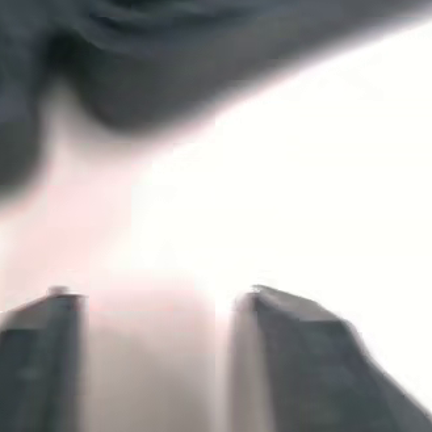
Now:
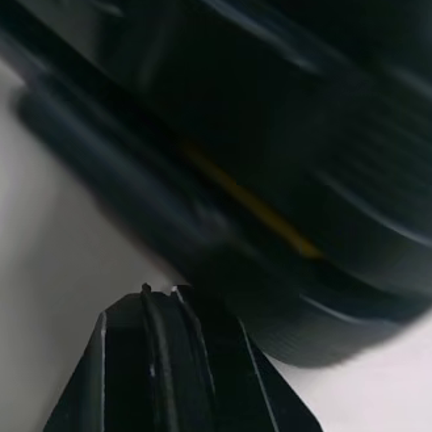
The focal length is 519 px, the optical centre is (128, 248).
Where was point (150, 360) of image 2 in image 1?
moved
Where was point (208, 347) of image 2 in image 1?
moved
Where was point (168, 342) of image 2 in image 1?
moved
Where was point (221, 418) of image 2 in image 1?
on the gripper
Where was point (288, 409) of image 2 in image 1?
on the gripper
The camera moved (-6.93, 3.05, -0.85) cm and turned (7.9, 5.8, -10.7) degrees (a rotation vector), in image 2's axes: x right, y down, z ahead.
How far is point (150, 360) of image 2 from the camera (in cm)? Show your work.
In image 1: it moved, so can't triangulate
Depth by eye ≈ 6.7 cm
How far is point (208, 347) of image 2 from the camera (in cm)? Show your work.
In image 1: it moved, so can't triangulate
Depth by eye ≈ 6.8 cm
